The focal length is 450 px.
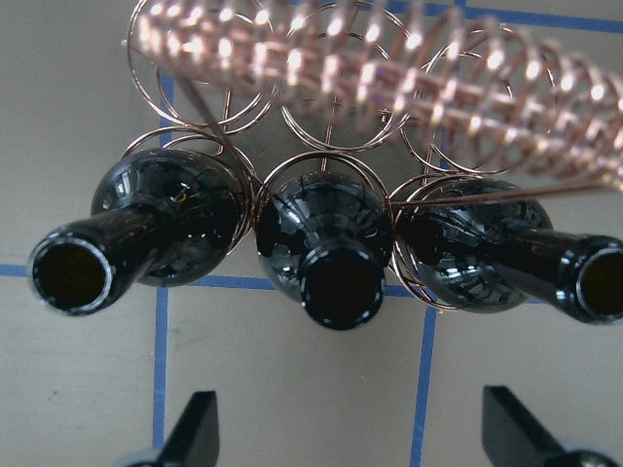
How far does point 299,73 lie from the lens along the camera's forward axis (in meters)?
0.211

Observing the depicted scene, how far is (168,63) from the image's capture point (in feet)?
1.150

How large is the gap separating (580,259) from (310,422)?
324mm

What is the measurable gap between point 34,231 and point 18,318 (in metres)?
0.079

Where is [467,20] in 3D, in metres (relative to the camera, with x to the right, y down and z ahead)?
(0.127, -0.175, 0.372)

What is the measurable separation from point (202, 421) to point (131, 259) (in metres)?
0.058

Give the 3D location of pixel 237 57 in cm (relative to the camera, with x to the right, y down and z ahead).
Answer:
(-3.9, -8.9, 23.0)

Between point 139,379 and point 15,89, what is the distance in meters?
0.266

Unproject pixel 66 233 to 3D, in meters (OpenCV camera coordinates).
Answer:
(-0.073, 0.000, 0.133)

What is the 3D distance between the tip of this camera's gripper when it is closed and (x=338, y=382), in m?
0.260

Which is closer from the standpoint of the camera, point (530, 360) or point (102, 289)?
point (102, 289)

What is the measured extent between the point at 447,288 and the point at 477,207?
4.5 centimetres

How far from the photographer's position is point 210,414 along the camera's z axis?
0.136 meters

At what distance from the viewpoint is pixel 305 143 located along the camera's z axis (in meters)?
0.378

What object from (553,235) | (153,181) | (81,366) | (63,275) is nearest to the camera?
(63,275)

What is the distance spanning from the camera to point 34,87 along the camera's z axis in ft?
1.205

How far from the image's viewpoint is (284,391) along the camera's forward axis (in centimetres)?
40.7

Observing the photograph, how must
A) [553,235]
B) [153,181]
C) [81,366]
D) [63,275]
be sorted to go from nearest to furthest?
[63,275] < [553,235] < [153,181] < [81,366]

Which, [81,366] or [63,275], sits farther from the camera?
[81,366]

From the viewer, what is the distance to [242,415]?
409mm

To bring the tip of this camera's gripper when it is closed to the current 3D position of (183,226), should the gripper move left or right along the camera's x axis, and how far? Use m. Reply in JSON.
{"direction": "left", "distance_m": 0.071}

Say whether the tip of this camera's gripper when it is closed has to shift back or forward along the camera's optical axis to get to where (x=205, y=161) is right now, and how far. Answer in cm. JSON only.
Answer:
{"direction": "forward", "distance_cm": 7.8}

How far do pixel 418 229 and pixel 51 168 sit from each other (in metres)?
0.307

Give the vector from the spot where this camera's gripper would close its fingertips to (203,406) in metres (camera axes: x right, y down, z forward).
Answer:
(-0.044, -0.007, -0.027)

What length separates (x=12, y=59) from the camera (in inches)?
14.33

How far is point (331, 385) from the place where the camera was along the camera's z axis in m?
0.408

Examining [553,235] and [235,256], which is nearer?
[553,235]
